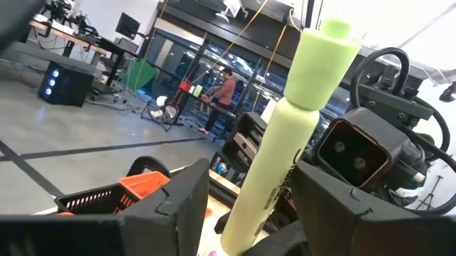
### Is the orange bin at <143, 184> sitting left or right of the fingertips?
left

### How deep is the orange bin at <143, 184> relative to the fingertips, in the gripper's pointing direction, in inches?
11.7 in

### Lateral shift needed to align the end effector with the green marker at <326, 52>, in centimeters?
right 2.1 cm

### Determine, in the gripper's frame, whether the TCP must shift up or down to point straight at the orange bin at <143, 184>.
down

